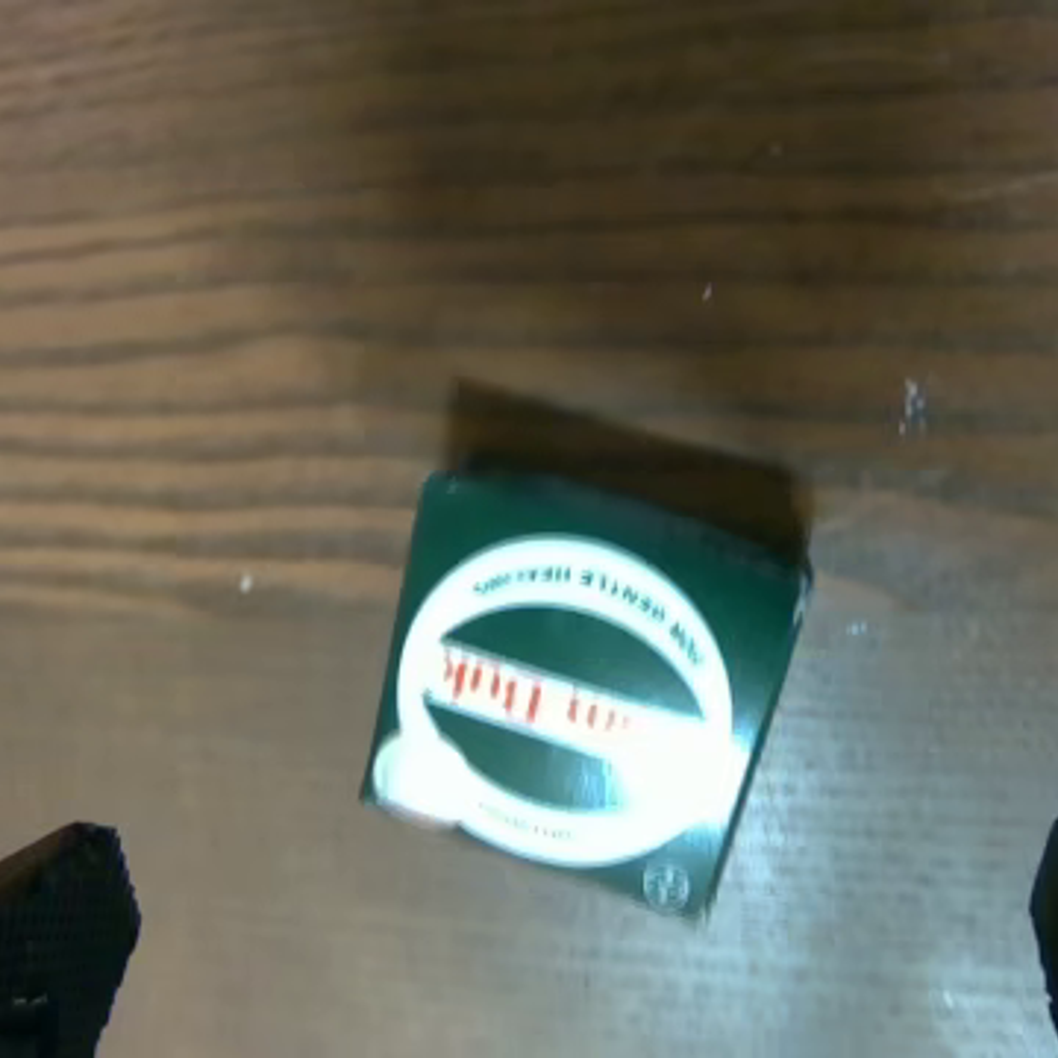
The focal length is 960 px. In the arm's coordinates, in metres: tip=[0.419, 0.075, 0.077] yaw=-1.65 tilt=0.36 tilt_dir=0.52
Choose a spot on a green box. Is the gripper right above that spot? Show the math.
Green box: at (589, 683)
Going straight down, the gripper lands at: (632, 684)
Offset right in the image ≈ -0.007 m
Offset up in the image ≈ 0.000 m
Image right, in the arm's axes = (cos(yaw), sin(yaw)) = (cos(-1.65), sin(-1.65)) = (-0.079, -0.997)
Image up, in the arm's axes = (-sin(yaw), cos(yaw)) = (0.997, -0.079)
Move = offset right × image right + offset up × image up = -0.007 × (-0.079, -0.997) + 0.000 × (0.997, -0.079) = (0.001, 0.007) m
Target = tip + move = (0.419, 0.075) + (0.001, 0.007) = (0.420, 0.082) m
Length of the move = √(0.001² + 0.007²) = 0.007 m
Lined up (within 0.02 m)? 0.007 < 0.02, so yes
